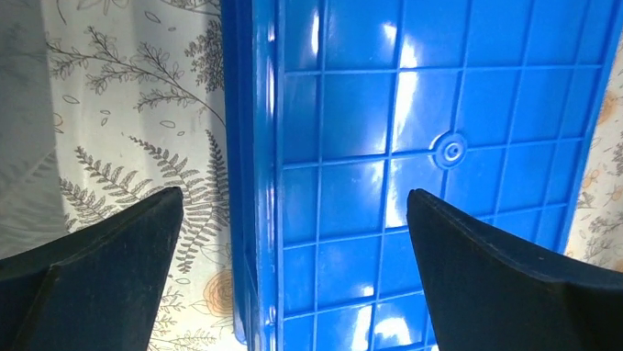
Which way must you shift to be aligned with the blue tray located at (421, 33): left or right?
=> Right.
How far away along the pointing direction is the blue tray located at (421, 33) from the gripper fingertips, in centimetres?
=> About 6.2 cm.
